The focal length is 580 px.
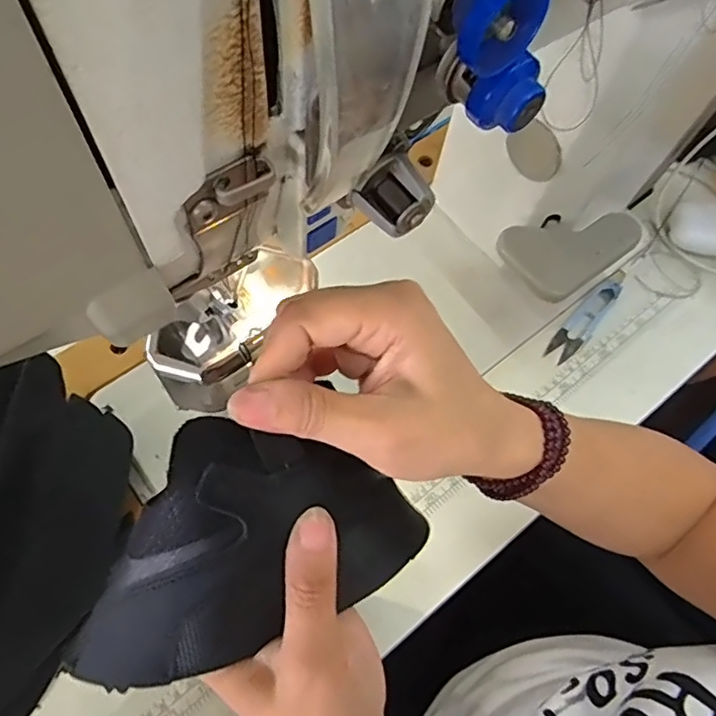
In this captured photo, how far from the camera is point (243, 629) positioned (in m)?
0.21

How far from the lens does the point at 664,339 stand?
51.8 centimetres

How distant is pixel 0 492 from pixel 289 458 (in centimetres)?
29.0

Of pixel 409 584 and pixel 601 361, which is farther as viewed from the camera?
pixel 601 361

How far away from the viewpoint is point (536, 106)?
16.3 cm

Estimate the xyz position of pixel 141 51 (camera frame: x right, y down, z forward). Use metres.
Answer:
(-0.043, -0.061, 0.116)

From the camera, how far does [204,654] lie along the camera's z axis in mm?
211

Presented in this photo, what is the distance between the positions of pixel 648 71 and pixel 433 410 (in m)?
0.26

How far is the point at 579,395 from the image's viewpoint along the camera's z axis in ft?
1.57

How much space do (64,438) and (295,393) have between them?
11.67 inches

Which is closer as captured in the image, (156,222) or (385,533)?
(156,222)

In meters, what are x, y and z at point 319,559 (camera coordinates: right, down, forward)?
(-0.014, 0.073, 0.211)

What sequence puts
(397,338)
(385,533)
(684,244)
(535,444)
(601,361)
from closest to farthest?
(397,338) → (535,444) → (385,533) → (601,361) → (684,244)

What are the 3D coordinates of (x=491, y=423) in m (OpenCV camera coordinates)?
(0.049, 0.024, 0.213)

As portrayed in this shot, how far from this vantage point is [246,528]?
0.21 m

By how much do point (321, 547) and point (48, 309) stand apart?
12.1cm

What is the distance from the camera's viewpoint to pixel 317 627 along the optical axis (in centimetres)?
20.3

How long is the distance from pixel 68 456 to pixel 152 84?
0.36 metres

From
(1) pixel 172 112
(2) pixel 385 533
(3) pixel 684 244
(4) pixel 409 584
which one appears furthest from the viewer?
(3) pixel 684 244

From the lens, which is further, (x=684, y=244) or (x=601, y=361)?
(x=684, y=244)

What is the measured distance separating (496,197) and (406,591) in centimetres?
31.3

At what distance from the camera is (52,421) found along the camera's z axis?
1.358 feet

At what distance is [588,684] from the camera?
1.016 feet
